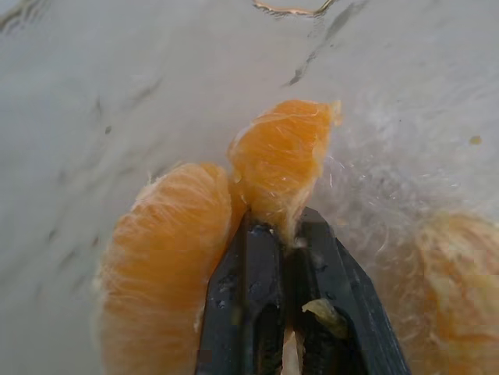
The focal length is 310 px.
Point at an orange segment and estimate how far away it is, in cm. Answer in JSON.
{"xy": [283, 160], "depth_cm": 8.0}
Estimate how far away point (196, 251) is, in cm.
7.6
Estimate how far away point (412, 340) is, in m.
0.078
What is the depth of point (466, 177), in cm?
10.5
